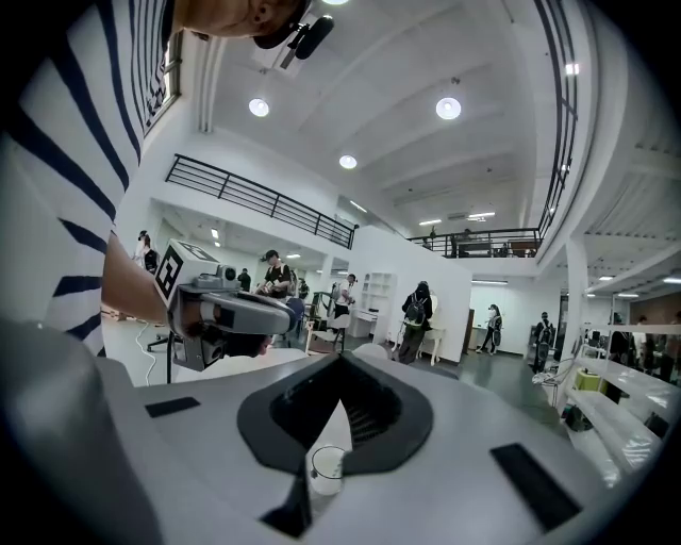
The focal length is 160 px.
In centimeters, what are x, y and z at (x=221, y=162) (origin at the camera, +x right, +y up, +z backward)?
(-321.5, 296.9, -318.9)

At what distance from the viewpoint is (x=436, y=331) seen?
9.451 feet

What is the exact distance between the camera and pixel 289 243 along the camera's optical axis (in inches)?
179.99

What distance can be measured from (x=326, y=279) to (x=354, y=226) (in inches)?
93.78

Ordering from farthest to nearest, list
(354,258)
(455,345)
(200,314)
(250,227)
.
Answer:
(354,258) → (250,227) → (455,345) → (200,314)

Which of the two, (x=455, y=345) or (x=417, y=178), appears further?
(x=417, y=178)

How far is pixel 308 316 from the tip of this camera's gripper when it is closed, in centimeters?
417.7

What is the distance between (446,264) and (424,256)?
1.933 ft

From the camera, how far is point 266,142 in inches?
148.09

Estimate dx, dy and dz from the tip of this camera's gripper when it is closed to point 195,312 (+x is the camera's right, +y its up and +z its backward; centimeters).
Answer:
(-15.1, 1.0, -2.8)

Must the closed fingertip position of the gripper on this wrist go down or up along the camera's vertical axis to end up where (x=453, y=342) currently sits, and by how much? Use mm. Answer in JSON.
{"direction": "down", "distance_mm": 1399}

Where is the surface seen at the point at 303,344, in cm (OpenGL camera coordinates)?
(-72.9, -137.5, -288.8)

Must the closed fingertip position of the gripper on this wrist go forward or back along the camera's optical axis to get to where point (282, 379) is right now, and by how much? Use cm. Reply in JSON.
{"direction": "back", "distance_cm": 4.0}

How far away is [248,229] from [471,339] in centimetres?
732.0

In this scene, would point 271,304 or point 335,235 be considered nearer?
point 271,304

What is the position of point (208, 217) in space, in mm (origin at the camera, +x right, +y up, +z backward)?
(-3461, 1431, -3321)

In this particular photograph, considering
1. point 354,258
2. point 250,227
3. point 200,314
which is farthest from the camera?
point 354,258

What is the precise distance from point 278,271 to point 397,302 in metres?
2.96

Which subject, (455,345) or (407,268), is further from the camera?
(407,268)

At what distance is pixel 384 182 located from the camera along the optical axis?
583.3 cm

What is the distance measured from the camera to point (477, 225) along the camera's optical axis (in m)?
5.48

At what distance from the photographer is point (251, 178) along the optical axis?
373.1 cm

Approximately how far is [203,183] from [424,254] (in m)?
5.84

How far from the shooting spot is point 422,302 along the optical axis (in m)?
2.51

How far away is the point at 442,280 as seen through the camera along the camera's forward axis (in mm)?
3295

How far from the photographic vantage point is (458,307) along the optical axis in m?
2.93

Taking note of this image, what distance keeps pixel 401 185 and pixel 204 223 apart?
6.95 meters
